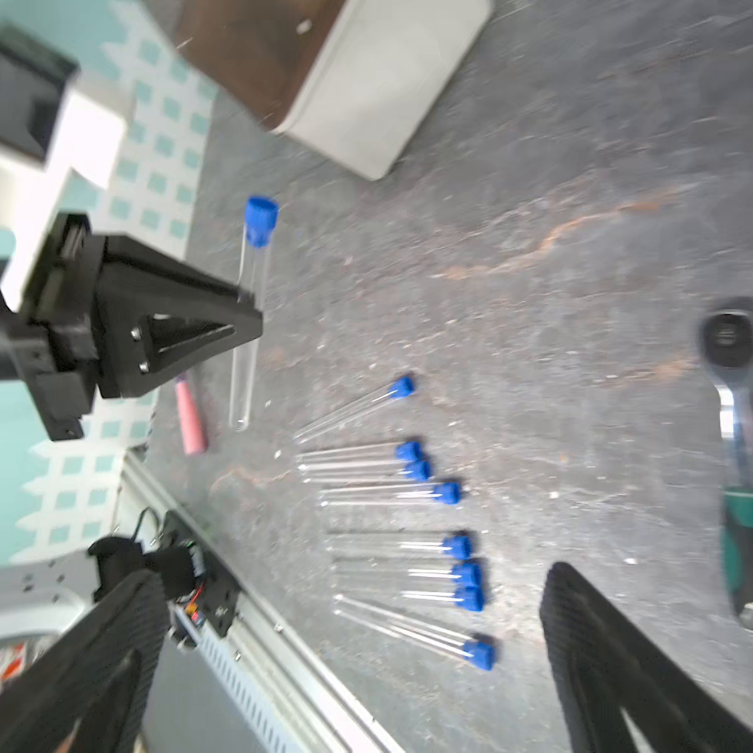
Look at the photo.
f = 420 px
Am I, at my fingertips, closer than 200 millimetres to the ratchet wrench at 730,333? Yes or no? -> no
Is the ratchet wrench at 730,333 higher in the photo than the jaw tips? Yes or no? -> yes
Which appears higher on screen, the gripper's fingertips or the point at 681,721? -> the gripper's fingertips
